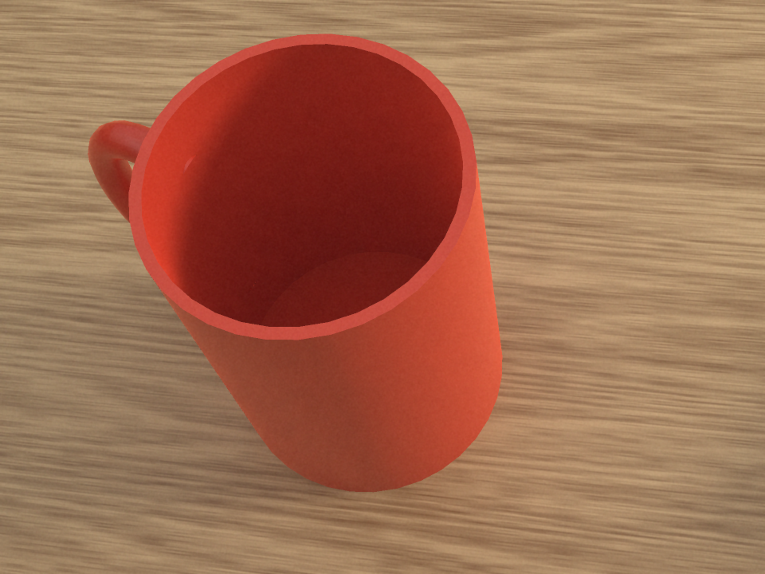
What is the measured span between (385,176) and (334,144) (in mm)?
20

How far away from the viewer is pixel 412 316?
0.899 feet

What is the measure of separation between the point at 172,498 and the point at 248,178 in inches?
4.00

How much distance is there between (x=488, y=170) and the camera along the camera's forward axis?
15.99 inches

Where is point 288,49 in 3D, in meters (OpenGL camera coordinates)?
(-0.023, 0.057, -0.300)

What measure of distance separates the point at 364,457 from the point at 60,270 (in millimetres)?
136

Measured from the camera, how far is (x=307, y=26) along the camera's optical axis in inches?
17.39

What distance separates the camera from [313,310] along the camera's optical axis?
1.273ft

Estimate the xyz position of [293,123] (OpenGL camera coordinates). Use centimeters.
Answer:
(-2.3, 4.3, -32.7)

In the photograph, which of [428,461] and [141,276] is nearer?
[428,461]

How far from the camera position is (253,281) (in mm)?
371

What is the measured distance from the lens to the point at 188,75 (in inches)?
17.31

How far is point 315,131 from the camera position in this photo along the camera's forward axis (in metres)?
0.33

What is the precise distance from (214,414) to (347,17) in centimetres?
15.1

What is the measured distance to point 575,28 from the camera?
16.76 inches

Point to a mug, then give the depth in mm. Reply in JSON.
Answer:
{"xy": [320, 235], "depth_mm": 380}

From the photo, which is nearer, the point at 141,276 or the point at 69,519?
the point at 69,519

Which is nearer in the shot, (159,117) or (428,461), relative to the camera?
(159,117)
